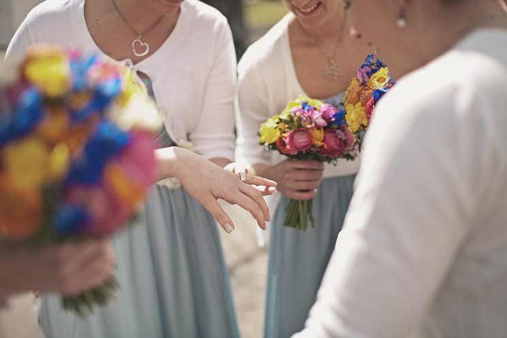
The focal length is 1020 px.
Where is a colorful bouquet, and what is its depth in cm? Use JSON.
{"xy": [307, 144], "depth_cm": 186.1}
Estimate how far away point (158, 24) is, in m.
1.923
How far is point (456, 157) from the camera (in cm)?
118.7
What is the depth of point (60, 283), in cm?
116.4
